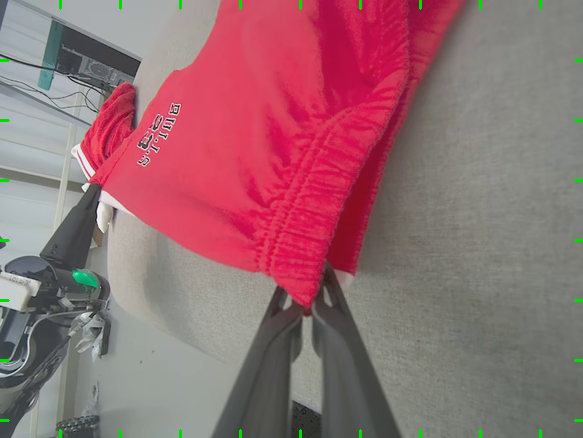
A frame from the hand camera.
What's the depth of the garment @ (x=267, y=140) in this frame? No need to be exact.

158 mm.

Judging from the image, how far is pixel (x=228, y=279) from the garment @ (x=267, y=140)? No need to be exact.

117 mm.

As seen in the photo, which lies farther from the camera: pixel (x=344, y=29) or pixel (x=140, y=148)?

Pixel (x=140, y=148).

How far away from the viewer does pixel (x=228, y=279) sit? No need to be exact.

229 mm.

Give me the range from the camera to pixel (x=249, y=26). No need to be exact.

196 mm.

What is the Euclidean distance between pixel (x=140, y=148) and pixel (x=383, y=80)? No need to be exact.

219 mm.

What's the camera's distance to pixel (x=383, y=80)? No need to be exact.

135 mm.

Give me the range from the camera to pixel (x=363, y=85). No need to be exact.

141 mm.

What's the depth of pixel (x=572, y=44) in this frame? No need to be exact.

97 mm.

